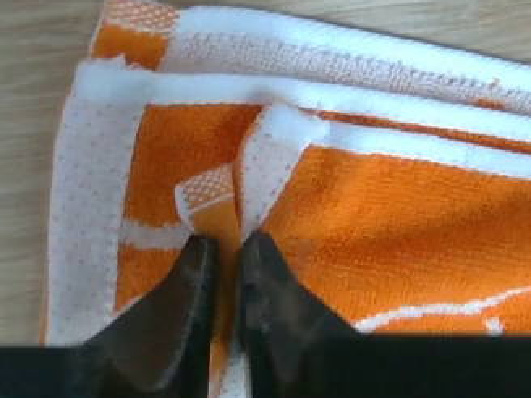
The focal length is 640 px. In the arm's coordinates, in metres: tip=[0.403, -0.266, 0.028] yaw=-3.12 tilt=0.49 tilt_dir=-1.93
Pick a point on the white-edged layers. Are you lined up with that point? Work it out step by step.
White-edged layers: at (222, 211)
Going straight down, the gripper lands at: (224, 217)
Offset right in the picture ≈ -0.003 m
Offset up in the picture ≈ 0.010 m
Picture right, in the arm's axes = (cos(yaw), sin(yaw)) = (cos(-3.12), sin(-3.12)) = (-1.000, -0.022)
Picture up, in the arm's axes = (-sin(yaw), cos(yaw)) = (0.022, -1.000)
Move = offset right × picture right + offset up × picture up = -0.003 × (-1.000, -0.022) + 0.010 × (0.022, -1.000) = (0.003, -0.010) m
New position = tip + move = (0.403, -0.266) + (0.003, -0.010) = (0.406, -0.276) m
Length of the move = √(0.003² + (-0.010)²) = 0.010 m
Lined up (within 0.02 m)? 0.010 < 0.02, so yes
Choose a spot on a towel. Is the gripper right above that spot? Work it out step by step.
Towel: at (457, 211)
Going straight down, the gripper lands at: (224, 217)
Offset right in the picture ≈ 0.056 m
Offset up in the picture ≈ 0.004 m
Picture right, in the arm's axes = (cos(yaw), sin(yaw)) = (cos(-3.12), sin(-3.12)) = (-1.000, -0.022)
Picture up, in the arm's axes = (-sin(yaw), cos(yaw)) = (0.022, -1.000)
Move = offset right × picture right + offset up × picture up = 0.056 × (-1.000, -0.022) + 0.004 × (0.022, -1.000) = (-0.056, -0.005) m
New position = tip + move = (0.403, -0.266) + (-0.056, -0.005) = (0.347, -0.271) m
Length of the move = √((-0.056)² + (-0.005)²) = 0.056 m
Lined up (within 0.02 m)? 0.056 ≥ 0.02, so no
